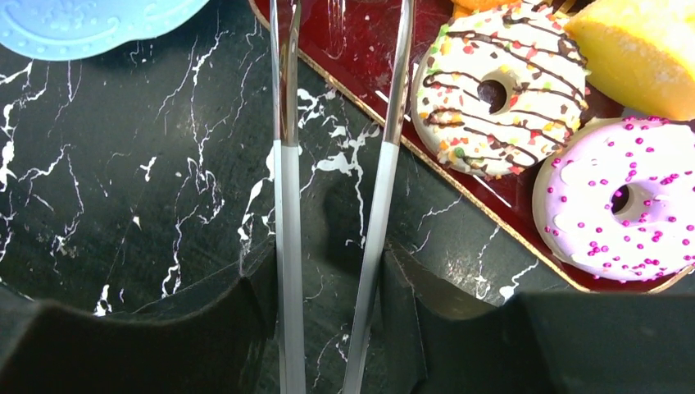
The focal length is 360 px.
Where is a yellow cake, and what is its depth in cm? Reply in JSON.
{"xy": [633, 34], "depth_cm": 11.2}
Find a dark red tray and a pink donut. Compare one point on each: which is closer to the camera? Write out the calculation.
Dark red tray: pixel (348, 26), depth ≈ 17.5 cm
Pink donut: pixel (630, 244), depth ≈ 13.9 cm
Comparison: 13.9 < 17.5
Answer: pink donut
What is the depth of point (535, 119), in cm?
13.8
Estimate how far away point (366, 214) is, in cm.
19.2
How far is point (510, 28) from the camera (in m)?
0.135
